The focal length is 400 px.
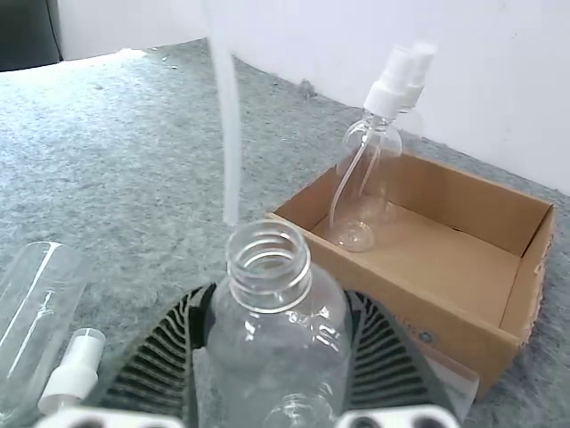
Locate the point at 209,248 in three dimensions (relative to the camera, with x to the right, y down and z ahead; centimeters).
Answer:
(-6.3, 2.6, 30.2)

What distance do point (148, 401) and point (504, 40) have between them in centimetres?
44.9

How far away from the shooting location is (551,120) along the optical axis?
399mm

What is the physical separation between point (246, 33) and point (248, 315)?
604mm

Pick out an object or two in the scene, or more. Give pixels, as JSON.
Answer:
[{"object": "clear bottle", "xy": [268, 259]}]

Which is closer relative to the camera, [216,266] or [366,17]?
[216,266]

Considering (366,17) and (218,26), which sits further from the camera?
(218,26)

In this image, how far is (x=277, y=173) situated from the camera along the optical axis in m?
0.396

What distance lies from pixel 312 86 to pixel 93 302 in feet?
1.396

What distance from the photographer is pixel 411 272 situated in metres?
0.299

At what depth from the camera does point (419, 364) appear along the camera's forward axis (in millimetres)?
93

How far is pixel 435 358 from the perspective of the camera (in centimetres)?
22.1

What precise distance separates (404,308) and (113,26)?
93.9 cm

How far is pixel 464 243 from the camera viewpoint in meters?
0.331

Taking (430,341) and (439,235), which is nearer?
(430,341)

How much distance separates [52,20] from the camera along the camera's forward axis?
3.630 feet

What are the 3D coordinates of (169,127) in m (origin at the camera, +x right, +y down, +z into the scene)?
(-0.139, -0.097, 0.453)

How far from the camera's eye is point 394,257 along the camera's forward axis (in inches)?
12.25
